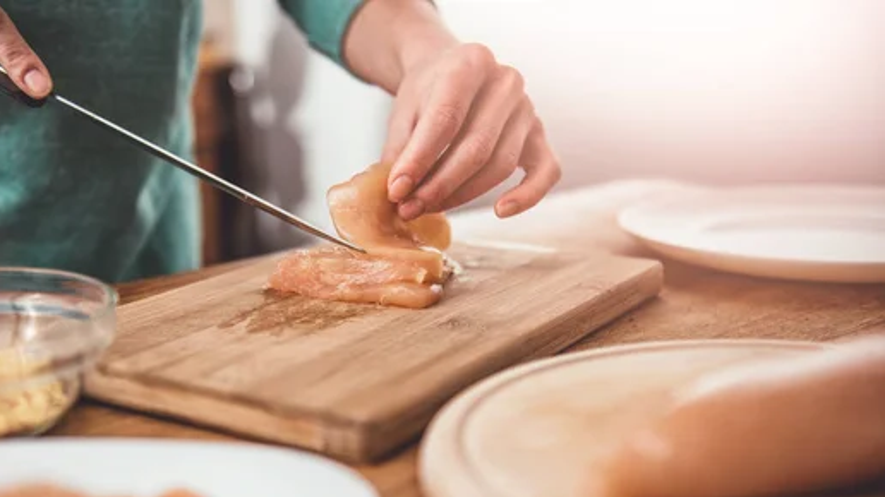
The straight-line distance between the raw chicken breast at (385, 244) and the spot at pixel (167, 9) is 26.9cm.
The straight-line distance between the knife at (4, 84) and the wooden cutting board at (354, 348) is 25.0cm.
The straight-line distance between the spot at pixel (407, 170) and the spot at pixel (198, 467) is 34.9cm.
